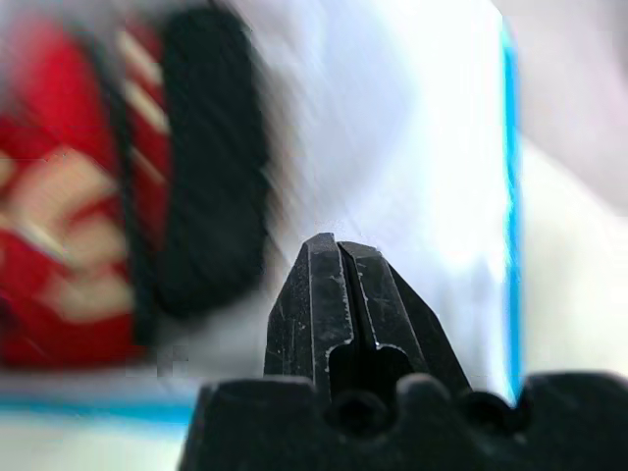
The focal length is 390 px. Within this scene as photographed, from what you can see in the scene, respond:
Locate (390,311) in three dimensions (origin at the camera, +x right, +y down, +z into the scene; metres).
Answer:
(0.014, 0.014, 0.068)

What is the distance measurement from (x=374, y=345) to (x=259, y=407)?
21 mm

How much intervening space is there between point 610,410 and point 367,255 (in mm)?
45

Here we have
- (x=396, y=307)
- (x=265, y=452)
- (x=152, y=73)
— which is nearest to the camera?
(x=265, y=452)

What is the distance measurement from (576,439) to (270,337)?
0.046m

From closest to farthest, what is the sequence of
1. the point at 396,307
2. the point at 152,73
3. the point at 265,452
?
the point at 265,452 < the point at 396,307 < the point at 152,73

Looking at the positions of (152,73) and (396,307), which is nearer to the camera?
(396,307)

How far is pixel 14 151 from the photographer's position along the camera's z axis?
0.172 meters

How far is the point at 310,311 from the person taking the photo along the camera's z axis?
0.067m

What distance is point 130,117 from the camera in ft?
0.597

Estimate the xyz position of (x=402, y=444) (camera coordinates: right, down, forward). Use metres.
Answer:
(0.012, 0.027, 0.050)

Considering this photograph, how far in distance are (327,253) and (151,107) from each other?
0.143 metres

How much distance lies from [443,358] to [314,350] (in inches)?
0.81

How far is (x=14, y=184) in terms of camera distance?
0.168 metres

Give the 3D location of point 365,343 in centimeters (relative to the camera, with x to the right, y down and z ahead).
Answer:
(0.9, 1.8, 6.4)

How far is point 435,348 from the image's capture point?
63 millimetres

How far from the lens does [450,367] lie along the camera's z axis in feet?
0.198

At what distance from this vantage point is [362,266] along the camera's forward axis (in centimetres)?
7.7

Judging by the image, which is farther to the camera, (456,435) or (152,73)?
(152,73)

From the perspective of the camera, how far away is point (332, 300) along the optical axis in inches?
2.67

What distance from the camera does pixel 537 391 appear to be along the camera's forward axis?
5.3 cm

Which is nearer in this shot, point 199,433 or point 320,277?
point 199,433
